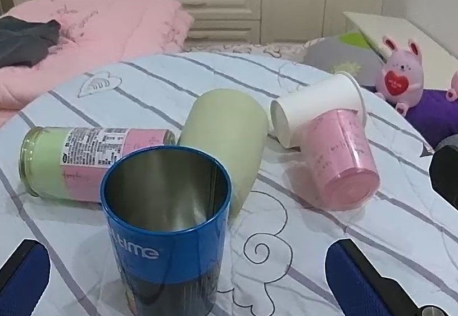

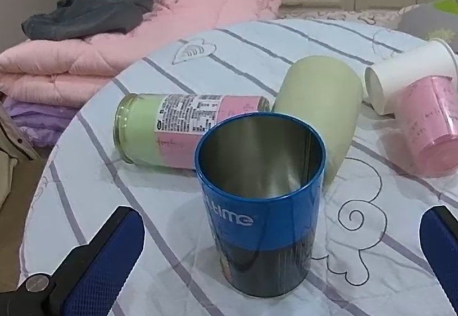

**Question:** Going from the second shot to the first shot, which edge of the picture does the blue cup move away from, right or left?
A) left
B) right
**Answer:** B) right

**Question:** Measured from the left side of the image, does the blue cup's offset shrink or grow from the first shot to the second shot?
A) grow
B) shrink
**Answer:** A) grow

